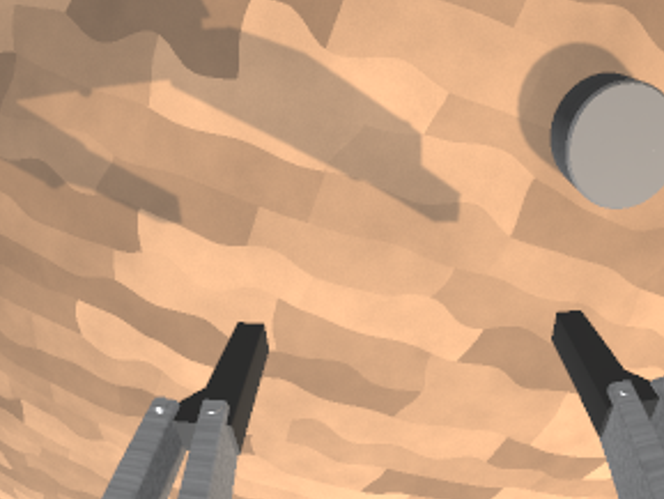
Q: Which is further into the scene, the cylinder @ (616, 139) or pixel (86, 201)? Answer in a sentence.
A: Between the cylinder @ (616, 139) and pixel (86, 201), the greater distance from the camera belongs to pixel (86, 201).
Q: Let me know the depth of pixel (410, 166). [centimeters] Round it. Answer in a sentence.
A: The distance from the camera to pixel (410, 166) is 18 centimeters.
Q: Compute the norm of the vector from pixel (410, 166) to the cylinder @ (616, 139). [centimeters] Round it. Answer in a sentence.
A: The segment joining pixel (410, 166) and the cylinder @ (616, 139) has a length of 8 centimeters.
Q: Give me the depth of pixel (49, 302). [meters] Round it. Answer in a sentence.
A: The camera sees pixel (49, 302) at a depth of 0.23 meters.
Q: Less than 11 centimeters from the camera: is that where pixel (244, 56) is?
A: No.
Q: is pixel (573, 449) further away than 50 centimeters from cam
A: No.
